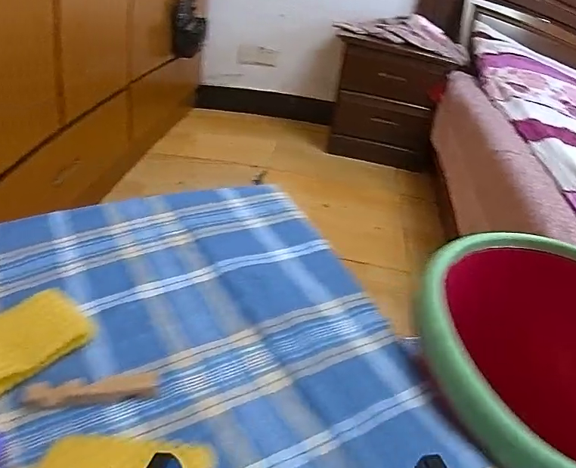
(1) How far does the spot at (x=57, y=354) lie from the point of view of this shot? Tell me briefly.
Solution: 241 millimeters or so.
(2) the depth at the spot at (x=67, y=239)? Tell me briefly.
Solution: Close to 344 millimeters.
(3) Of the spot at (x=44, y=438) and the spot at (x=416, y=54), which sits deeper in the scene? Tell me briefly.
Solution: The spot at (x=416, y=54), by depth.
